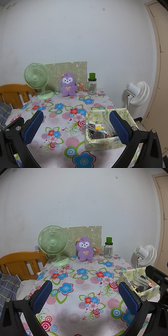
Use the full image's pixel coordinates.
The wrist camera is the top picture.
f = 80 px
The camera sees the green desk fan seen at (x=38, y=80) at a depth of 53 centimeters.
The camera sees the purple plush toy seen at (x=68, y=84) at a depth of 68 centimeters.
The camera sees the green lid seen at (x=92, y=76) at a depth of 66 centimeters.
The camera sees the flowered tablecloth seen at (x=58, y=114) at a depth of 46 centimeters.
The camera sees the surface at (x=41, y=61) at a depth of 70 centimeters.
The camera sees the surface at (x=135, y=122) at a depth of 112 centimeters.
